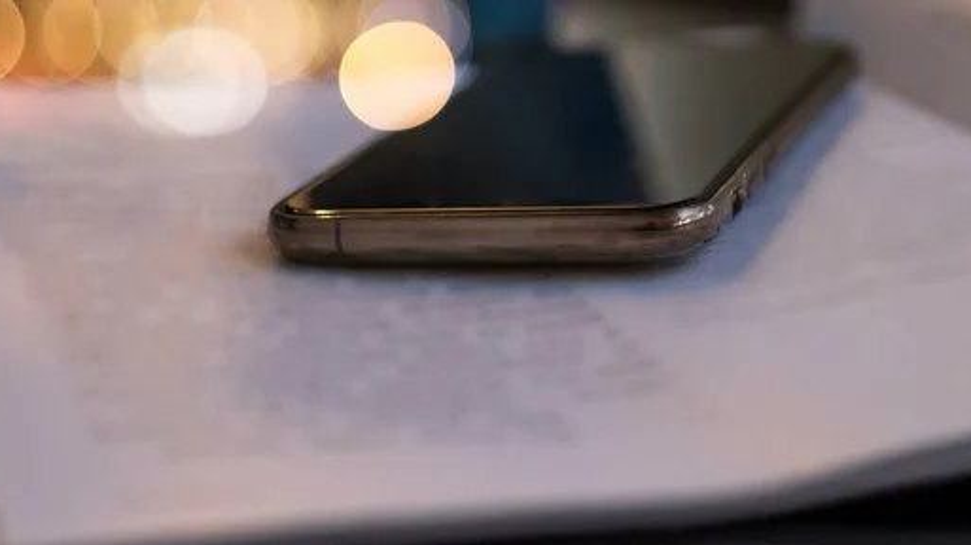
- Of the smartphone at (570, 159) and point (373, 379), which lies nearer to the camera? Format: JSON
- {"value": "point (373, 379)"}
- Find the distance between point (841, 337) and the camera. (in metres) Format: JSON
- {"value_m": 0.331}
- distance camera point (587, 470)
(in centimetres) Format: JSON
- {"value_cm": 29.3}
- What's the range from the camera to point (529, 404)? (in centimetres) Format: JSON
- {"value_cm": 31.0}
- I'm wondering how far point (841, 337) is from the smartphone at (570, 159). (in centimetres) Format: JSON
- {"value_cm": 7.5}
